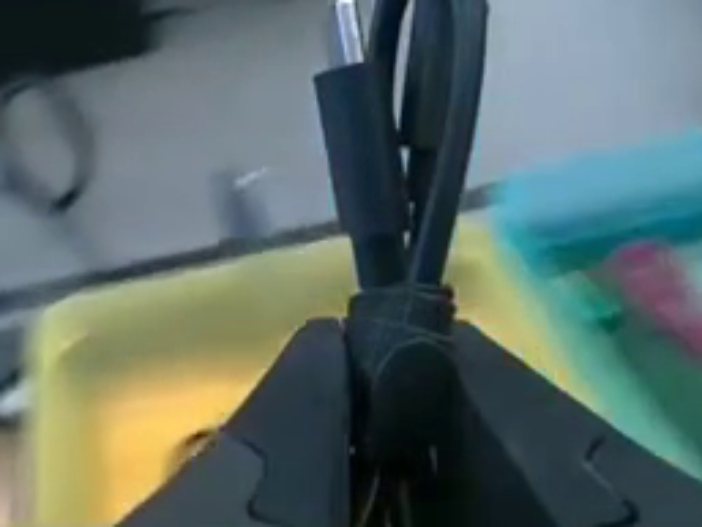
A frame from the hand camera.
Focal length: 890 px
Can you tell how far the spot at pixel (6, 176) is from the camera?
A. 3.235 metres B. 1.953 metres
B. 1.953 metres
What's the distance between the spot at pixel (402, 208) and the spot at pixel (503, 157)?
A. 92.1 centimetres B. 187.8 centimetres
B. 187.8 centimetres
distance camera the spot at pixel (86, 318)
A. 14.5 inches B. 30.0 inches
A. 14.5 inches
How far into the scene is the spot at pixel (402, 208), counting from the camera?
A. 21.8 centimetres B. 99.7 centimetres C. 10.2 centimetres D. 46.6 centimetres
C. 10.2 centimetres
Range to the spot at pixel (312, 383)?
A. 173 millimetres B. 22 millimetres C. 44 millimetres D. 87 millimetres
D. 87 millimetres
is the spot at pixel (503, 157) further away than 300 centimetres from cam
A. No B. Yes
A. No
